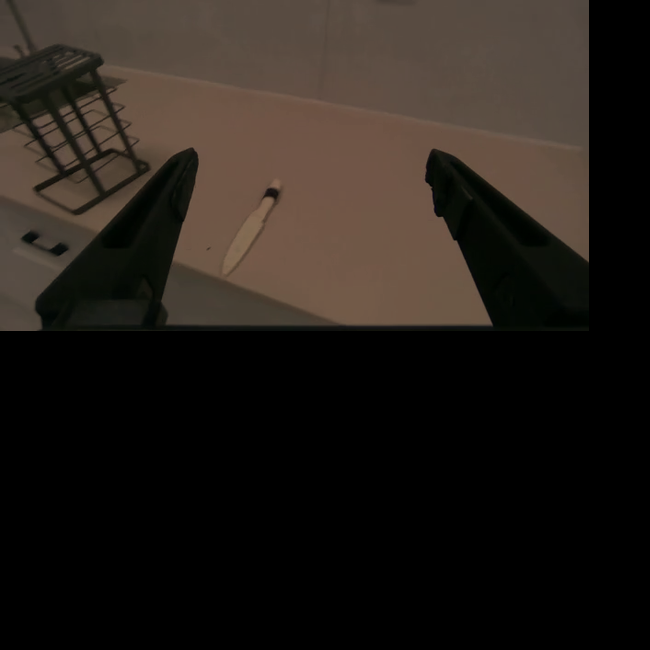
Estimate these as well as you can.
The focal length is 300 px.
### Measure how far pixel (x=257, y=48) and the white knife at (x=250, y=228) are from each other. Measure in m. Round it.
~0.58 meters

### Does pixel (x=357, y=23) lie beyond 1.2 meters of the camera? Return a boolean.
false

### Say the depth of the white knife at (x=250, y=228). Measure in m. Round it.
~0.43 meters

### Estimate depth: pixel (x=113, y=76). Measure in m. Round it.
~0.89 meters

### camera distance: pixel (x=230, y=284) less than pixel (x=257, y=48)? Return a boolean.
true

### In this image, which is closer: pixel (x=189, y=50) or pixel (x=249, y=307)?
pixel (x=249, y=307)

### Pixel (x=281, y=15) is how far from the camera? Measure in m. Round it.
~0.75 meters

